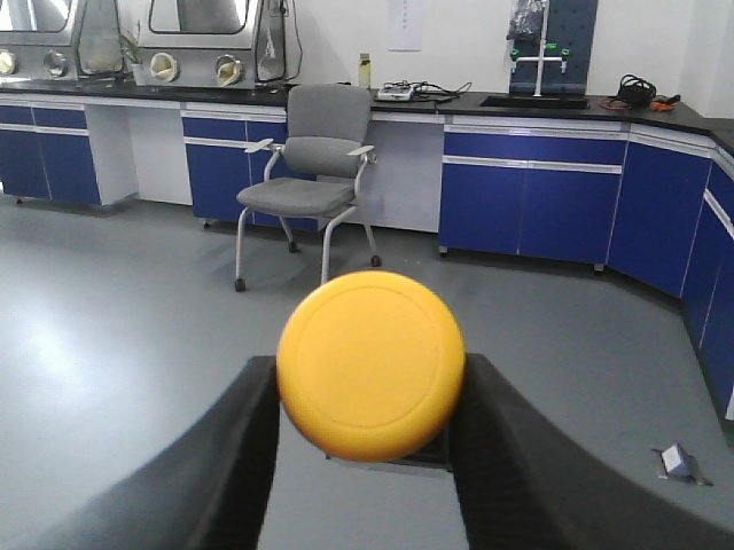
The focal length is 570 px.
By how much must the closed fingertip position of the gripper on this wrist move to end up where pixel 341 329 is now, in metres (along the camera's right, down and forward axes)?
(-0.005, -0.015, -0.005)

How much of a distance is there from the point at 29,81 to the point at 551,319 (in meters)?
3.35

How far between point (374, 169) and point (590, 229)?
117.0 cm

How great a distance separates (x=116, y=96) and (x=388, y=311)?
3502 mm

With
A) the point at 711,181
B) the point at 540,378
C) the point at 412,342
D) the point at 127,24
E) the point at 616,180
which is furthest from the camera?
the point at 127,24

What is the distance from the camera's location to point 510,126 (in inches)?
100.55

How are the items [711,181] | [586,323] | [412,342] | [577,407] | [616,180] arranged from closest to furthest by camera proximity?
1. [412,342]
2. [577,407]
3. [711,181]
4. [586,323]
5. [616,180]

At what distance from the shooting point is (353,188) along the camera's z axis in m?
2.59

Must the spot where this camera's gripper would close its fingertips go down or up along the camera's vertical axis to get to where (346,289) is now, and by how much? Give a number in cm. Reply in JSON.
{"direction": "up", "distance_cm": 2.3}

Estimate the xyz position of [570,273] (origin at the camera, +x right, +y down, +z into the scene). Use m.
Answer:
(0.984, 0.083, 2.741)

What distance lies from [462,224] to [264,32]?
154.3 cm

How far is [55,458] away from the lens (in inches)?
62.78

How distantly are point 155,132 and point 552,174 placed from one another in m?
2.40

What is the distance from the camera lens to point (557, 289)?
2.59 meters

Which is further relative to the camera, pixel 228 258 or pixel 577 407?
pixel 228 258

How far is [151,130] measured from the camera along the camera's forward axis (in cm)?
355.3

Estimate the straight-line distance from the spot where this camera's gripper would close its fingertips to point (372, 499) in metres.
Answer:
1.46

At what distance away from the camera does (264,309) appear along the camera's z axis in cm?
240.9

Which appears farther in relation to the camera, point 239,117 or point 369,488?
point 239,117

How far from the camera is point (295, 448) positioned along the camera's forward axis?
1.63 meters

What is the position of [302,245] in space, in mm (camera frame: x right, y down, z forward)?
(-350, -57, 3112)

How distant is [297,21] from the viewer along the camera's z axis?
3399mm

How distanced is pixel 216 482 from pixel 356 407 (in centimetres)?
3.8

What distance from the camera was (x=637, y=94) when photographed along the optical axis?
8.577ft

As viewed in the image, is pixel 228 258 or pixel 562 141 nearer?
pixel 562 141

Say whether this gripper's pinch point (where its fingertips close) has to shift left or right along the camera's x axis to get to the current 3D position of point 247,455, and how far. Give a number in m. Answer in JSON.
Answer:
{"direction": "left", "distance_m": 0.019}

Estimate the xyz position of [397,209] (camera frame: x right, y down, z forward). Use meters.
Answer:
(0.177, -0.267, 3.202)
